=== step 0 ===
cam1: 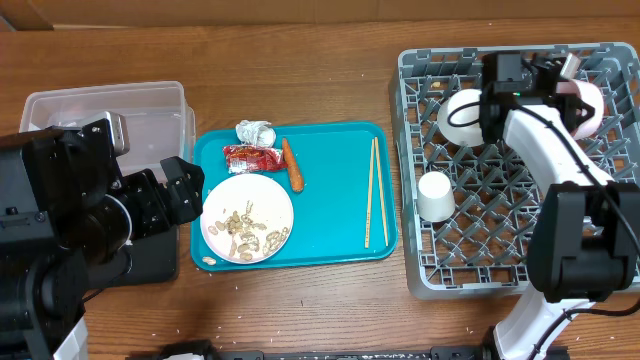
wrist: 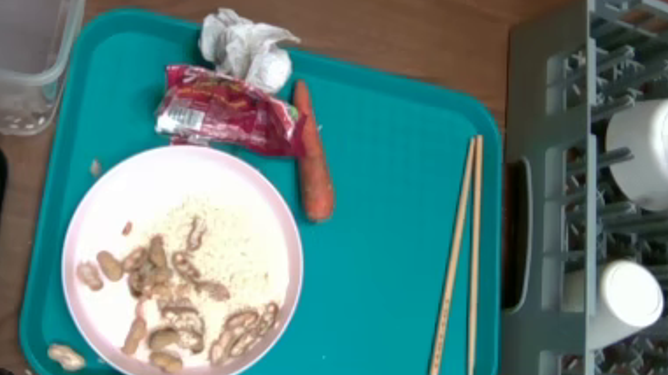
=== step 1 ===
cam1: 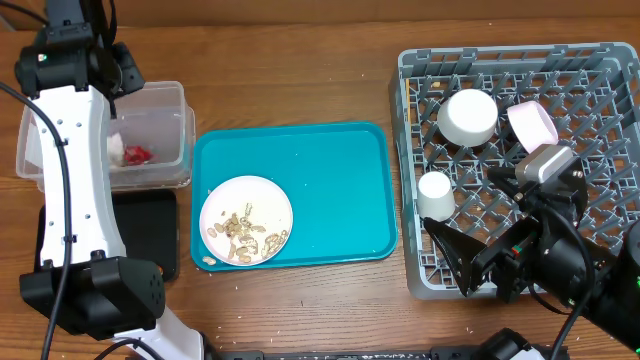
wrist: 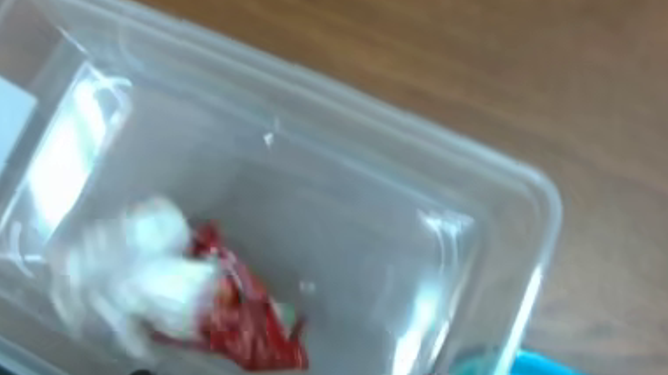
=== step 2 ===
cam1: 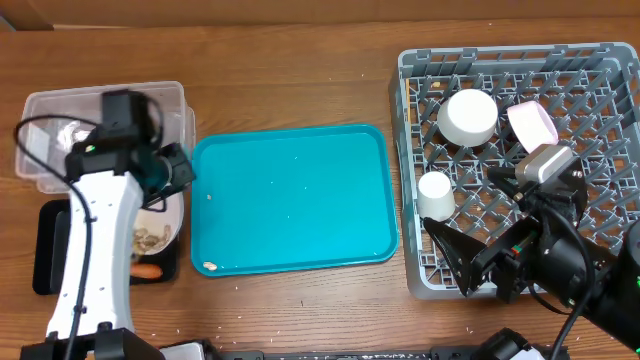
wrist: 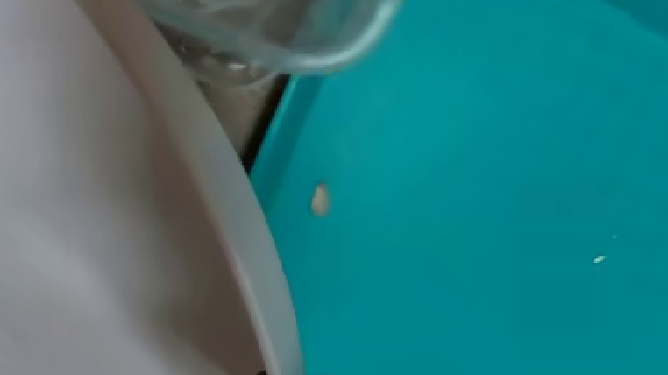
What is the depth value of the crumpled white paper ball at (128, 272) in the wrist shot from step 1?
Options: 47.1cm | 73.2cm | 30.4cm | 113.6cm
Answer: 30.4cm
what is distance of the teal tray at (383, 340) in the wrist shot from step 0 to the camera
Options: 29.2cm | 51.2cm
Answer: 51.2cm
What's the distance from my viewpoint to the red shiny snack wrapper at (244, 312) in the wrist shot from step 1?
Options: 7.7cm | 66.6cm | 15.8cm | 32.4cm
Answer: 32.4cm
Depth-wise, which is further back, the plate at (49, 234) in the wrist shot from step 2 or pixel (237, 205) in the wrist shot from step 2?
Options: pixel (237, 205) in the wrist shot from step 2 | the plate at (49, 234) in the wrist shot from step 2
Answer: the plate at (49, 234) in the wrist shot from step 2
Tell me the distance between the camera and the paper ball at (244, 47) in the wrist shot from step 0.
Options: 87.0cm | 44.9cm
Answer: 44.9cm
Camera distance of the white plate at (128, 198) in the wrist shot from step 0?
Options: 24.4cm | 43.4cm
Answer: 43.4cm
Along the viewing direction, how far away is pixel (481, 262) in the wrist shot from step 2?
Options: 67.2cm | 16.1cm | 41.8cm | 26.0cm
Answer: 26.0cm
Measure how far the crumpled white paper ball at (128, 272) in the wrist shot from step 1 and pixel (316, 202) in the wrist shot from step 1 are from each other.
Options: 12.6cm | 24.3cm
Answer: 12.6cm
